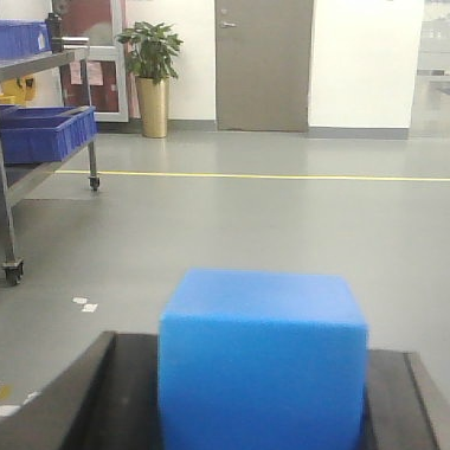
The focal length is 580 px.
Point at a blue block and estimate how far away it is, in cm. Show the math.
Pixel: (262, 367)
Opposite edges: (158, 384), (363, 394)
Size in pixels = √((363 - 158)² + (394 - 384)²) = 205 px
Physical size ≈ 3.2 cm
Depth = focal length · physical size / size in pixels = 580 · 3.2 / 205 = 9.1 cm
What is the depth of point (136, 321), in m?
2.177
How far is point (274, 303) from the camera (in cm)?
9.3
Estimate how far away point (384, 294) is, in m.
2.402
